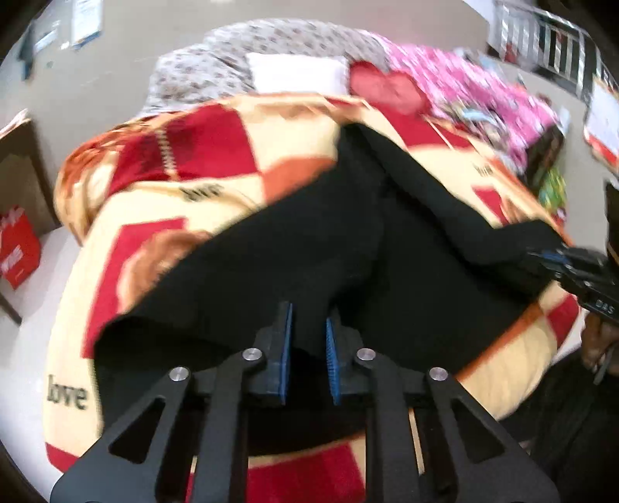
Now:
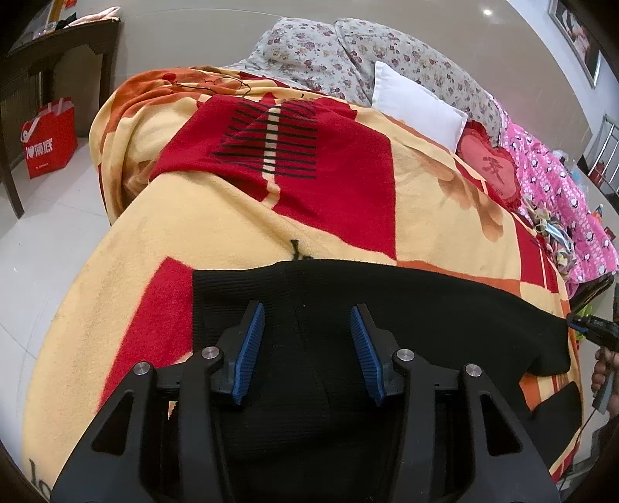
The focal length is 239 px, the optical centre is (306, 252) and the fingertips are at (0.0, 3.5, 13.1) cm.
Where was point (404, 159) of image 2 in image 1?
[252, 116]
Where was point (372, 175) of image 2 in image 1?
[231, 136]
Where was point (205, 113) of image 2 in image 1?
[123, 155]
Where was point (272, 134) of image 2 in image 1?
[164, 146]
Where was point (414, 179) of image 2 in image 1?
[262, 124]
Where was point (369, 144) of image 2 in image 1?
[222, 119]
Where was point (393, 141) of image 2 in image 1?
[243, 110]
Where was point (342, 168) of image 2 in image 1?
[211, 141]
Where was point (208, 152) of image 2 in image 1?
[132, 174]
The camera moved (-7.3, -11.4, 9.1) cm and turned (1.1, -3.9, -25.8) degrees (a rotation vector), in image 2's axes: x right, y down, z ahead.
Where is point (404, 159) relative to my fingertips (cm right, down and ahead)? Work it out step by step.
Match in image 1: (252, 116)
Lens distortion: too large to triangulate
Depth: about 23.1 cm
Right of the camera: about 10.7 cm
Down from the camera: about -10.2 cm
From the fingertips = (right, down, depth) - fingertips = (10.7, -10.2, 23.1) - (0.0, 3.5, 13.1) = (10.7, -13.7, 10.0) cm
If I closed now, would that point be between the fingertips? no
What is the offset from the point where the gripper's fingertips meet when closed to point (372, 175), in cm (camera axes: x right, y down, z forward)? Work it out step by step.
Match in image 1: (231, 136)
Lens distortion: too large to triangulate
Depth: about 22.8 cm
Right of the camera: about 6.7 cm
Down from the camera: about -7.8 cm
From the fingertips = (right, down, depth) - fingertips = (6.7, -7.8, 22.8) - (0.0, 3.5, 13.1) = (6.7, -11.3, 9.7) cm
If I closed now, would that point be between the fingertips? no
